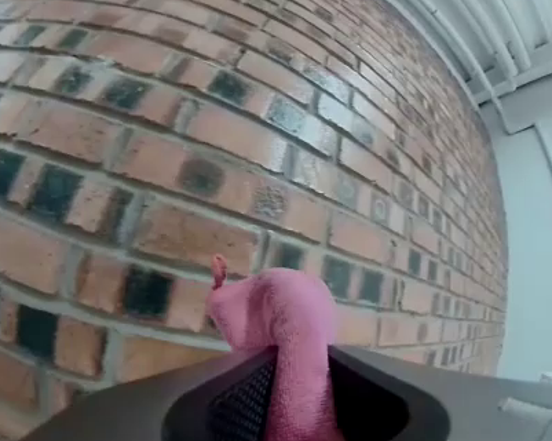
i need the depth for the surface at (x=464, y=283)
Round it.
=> approx. 0.41 meters
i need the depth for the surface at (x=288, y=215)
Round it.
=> approx. 0.23 meters
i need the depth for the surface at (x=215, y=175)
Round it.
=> approx. 0.21 meters
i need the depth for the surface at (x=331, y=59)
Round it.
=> approx. 0.33 meters
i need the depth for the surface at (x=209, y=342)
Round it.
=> approx. 0.17 meters
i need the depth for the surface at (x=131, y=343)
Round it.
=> approx. 0.14 meters
